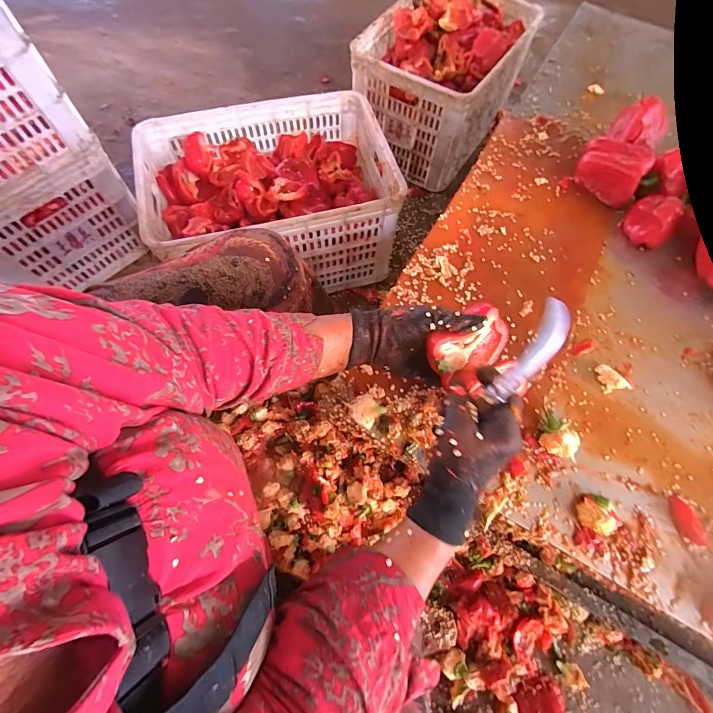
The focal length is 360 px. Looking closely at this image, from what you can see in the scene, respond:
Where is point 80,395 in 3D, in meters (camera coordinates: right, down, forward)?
(-0.142, 0.020, 0.185)

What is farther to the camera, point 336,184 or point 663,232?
point 336,184

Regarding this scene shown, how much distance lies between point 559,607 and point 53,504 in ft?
2.785

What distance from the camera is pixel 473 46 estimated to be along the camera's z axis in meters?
0.958

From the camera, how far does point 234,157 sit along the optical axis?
84.6cm

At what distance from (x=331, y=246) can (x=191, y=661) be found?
2.366 feet

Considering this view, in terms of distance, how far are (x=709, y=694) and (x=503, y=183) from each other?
0.985 meters

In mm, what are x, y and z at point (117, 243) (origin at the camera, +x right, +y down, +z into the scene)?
(-602, -284, 908)

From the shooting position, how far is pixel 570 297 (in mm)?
528

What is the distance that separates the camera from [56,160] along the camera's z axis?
69.1 cm

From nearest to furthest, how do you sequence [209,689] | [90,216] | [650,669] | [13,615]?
[13,615] < [209,689] < [650,669] < [90,216]

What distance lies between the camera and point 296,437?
2.410 ft

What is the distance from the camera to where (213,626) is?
0.725 feet

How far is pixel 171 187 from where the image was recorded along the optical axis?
0.808 meters

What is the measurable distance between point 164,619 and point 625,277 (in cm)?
68.0

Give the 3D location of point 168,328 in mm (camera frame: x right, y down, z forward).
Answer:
(-154, -23, 296)

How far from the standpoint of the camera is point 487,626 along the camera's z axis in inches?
26.42

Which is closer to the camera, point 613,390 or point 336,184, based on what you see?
point 613,390

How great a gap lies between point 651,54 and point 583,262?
61.7 centimetres

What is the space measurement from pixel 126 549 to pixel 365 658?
17.4 cm

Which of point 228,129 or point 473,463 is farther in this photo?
point 228,129

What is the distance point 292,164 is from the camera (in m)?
0.838

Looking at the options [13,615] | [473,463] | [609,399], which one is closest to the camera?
[13,615]
